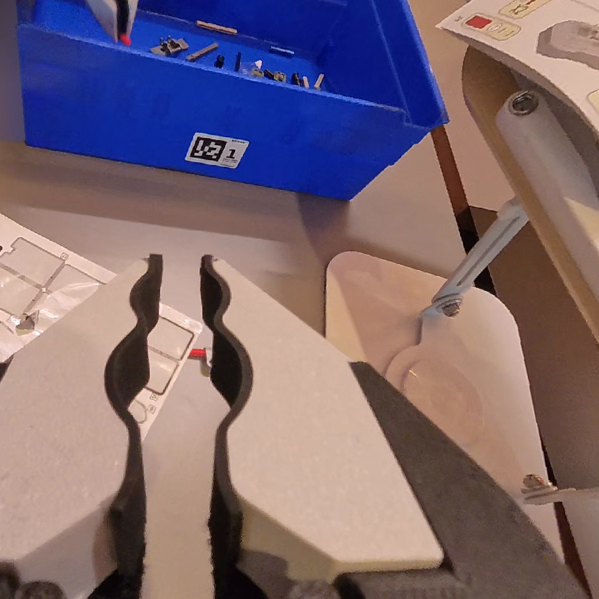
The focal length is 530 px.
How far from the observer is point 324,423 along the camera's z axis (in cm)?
8.5

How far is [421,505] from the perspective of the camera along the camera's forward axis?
0.075 meters

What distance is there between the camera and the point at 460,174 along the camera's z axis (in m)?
0.556

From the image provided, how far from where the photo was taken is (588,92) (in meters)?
0.238

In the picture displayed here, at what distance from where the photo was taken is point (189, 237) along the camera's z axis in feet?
1.226

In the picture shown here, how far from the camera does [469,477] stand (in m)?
0.081

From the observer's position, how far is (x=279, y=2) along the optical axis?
19.56 inches

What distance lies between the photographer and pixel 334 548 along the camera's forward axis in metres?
0.066

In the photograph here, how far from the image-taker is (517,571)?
0.069 m
